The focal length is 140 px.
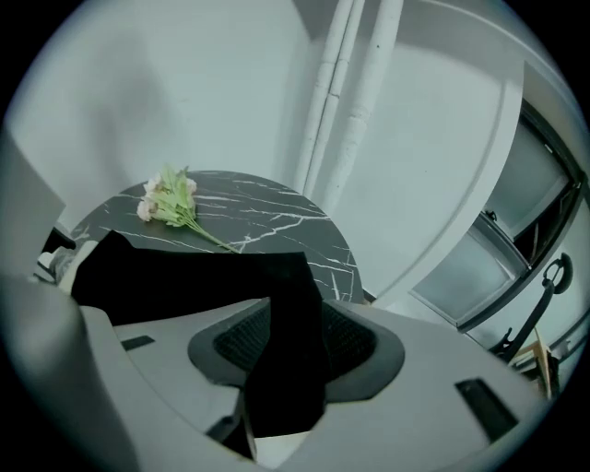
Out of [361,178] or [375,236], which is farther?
[375,236]

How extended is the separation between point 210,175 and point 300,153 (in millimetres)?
400

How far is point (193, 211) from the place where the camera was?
260 mm

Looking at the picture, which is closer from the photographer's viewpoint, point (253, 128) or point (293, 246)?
point (293, 246)

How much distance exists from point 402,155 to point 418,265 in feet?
1.89

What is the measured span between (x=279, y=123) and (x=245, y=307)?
0.94 meters

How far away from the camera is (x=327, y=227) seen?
1.131 ft

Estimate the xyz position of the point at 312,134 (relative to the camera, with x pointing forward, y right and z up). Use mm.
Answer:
(525, 81, 430)

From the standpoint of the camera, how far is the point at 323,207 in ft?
2.12

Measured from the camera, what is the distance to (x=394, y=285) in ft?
2.42

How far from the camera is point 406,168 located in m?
0.47

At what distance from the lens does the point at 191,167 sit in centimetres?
49.6

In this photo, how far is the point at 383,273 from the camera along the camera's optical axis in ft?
2.48

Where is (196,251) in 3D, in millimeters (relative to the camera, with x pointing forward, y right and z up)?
(216, -172, -31)

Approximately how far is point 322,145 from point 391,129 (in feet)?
0.98

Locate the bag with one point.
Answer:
(286, 369)

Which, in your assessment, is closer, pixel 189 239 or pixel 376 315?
pixel 376 315

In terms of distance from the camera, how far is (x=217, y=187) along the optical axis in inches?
15.89
